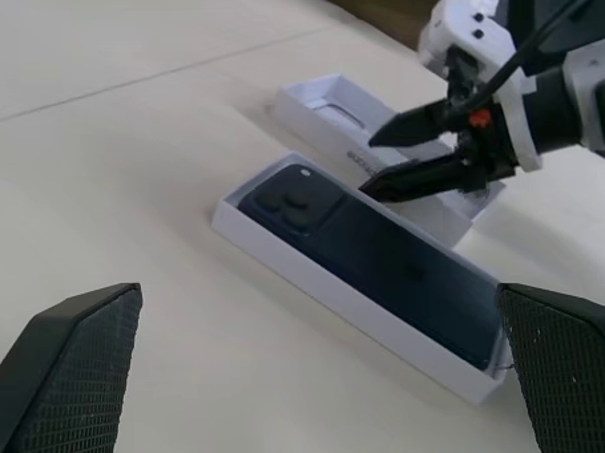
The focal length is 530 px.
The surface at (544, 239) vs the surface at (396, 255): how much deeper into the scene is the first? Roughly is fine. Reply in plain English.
How much farther the surface at (544, 239) is than the surface at (396, 255) from the camera: 0.15m.
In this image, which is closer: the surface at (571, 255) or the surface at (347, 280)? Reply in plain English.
Comparing the surface at (571, 255) with the surface at (347, 280), the nearer to the camera is the surface at (347, 280).
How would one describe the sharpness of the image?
The image is somewhat soft and lacks fine detail.
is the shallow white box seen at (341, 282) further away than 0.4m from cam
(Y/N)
N
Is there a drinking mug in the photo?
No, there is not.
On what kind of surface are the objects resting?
A pale, smooth, flat surface.
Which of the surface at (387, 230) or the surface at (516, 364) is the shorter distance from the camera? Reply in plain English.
Between the surface at (387, 230) and the surface at (516, 364), the one more in the foreground is the surface at (516, 364).
